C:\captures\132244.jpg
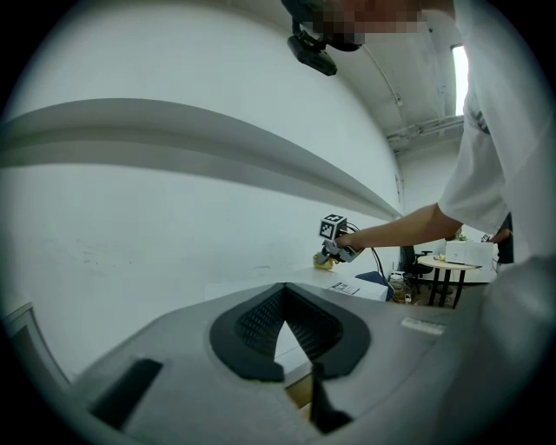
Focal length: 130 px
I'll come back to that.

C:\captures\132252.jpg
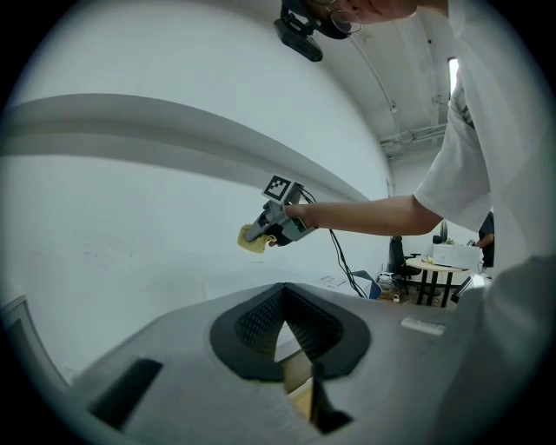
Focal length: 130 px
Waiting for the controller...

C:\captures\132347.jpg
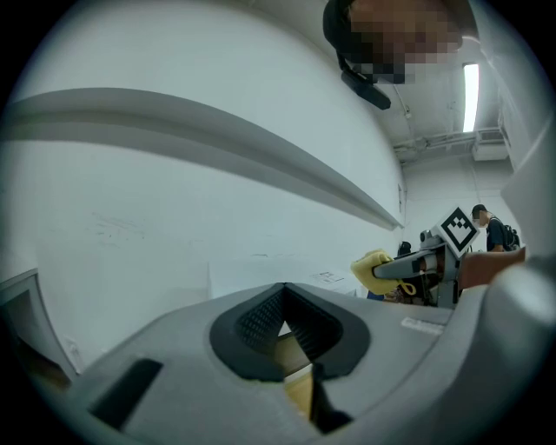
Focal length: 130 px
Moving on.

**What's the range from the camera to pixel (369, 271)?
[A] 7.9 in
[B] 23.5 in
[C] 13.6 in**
A

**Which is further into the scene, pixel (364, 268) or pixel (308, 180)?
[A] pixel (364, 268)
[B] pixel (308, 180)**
B

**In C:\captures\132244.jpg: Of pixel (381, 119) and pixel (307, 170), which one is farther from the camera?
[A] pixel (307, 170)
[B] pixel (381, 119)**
B

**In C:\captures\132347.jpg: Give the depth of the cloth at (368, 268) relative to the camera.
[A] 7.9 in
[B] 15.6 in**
A

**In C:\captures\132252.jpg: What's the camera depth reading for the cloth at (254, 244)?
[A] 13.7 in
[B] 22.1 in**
A

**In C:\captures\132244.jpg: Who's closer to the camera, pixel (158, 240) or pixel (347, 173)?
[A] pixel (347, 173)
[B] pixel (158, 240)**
B

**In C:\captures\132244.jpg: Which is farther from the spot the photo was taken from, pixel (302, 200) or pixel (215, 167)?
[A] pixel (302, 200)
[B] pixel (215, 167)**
A

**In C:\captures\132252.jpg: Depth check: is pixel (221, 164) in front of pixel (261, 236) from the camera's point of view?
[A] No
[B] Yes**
A

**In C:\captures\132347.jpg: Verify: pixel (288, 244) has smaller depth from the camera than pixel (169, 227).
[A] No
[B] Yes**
A

